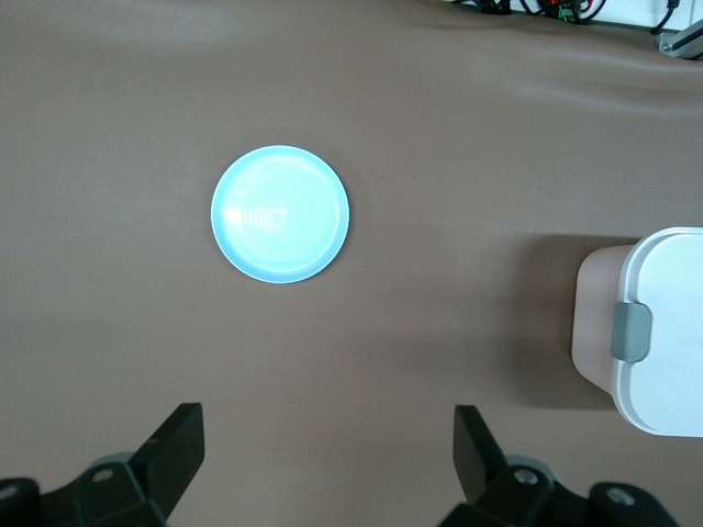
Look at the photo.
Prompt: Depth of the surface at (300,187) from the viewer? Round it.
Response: about 23 inches

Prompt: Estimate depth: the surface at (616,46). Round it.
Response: about 24 inches

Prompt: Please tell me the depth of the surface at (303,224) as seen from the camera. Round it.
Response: about 23 inches

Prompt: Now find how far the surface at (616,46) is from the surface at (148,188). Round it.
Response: about 27 inches

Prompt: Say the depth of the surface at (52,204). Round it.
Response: about 22 inches

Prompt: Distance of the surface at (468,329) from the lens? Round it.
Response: about 24 inches

